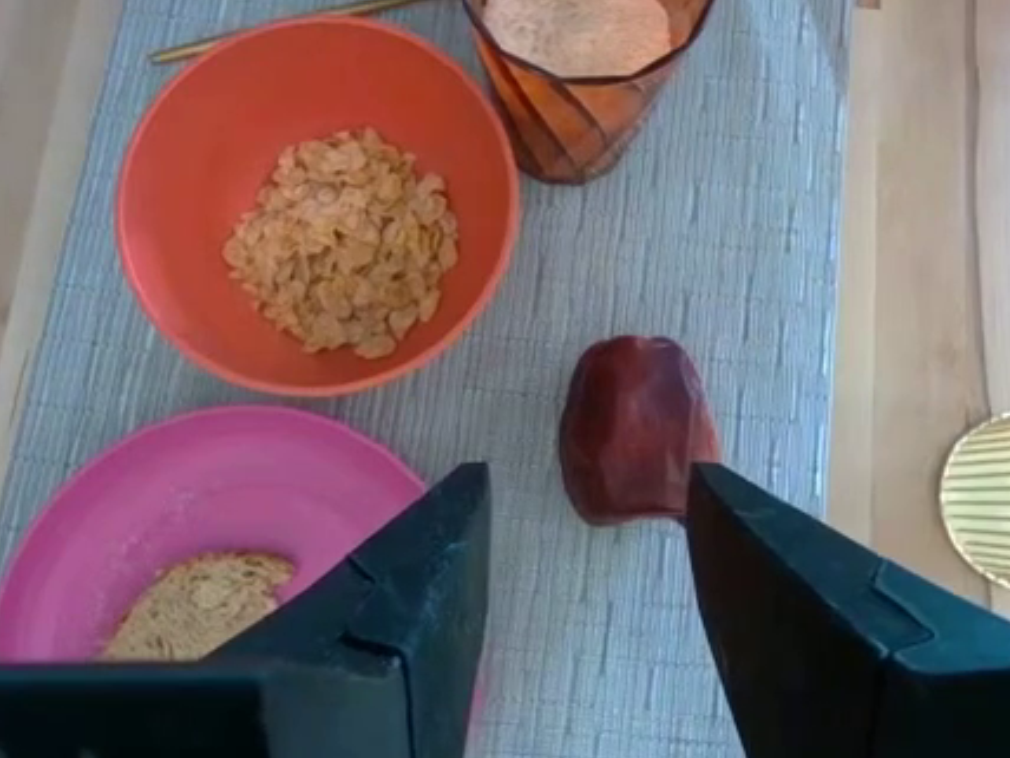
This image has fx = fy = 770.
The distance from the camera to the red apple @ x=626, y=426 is 295mm.
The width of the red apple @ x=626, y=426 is 62mm.
